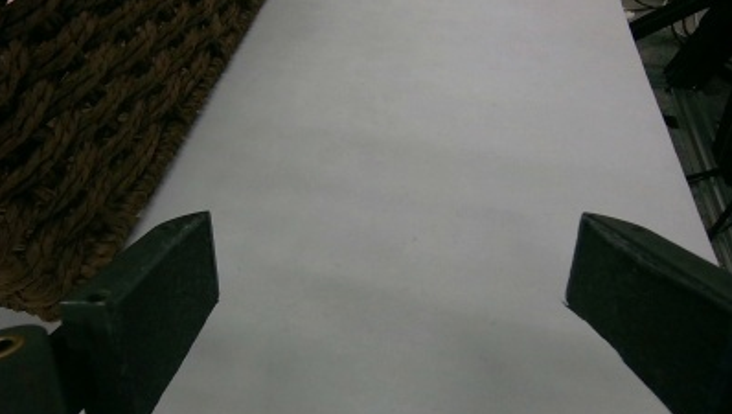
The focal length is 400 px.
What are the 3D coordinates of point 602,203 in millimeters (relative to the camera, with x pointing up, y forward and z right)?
(2, 183, 107)

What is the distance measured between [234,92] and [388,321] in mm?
145

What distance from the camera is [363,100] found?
21.3 centimetres

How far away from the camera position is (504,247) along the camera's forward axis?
0.169 m

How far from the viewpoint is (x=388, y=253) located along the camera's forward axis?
6.53 inches

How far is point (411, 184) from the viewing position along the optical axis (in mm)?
185

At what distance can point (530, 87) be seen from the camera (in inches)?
8.76

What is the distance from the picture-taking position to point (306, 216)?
0.570 ft

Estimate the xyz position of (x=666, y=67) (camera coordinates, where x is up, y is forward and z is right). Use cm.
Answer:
(42.0, 120.8, 90.2)

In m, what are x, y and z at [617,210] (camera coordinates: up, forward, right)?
(-0.002, 0.182, 0.113)

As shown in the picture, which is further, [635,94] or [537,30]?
[537,30]

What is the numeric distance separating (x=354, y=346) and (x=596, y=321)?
8.5cm

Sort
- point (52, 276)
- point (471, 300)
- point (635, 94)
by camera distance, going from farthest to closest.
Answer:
point (635, 94) > point (471, 300) > point (52, 276)

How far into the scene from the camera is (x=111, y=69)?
0.140 metres

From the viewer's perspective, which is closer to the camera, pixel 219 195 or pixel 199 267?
pixel 199 267

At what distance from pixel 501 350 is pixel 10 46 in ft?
0.588

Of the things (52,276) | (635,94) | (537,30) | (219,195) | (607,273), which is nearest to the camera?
(607,273)

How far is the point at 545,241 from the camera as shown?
6.75 inches

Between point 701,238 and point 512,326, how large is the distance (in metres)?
0.099

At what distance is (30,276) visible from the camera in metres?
0.120

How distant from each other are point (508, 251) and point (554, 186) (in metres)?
0.043

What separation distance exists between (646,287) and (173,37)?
0.621ft
